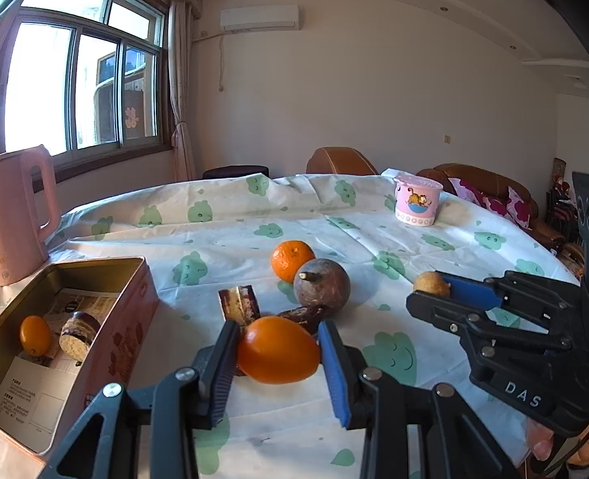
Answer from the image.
Q1. Check: the tablecloth at <225, 228> nearer than 0.7m to camera? Yes or no?
A1. yes

Q2. For this image, is the camera closer to the stub stem at <307, 277> or not, when compared with the tangerine at <291, 259>? Yes or no?
A2. yes

Q3. I'd like the distance from the camera to the open rectangular tin at <130, 307>.
A3. 0.157m.

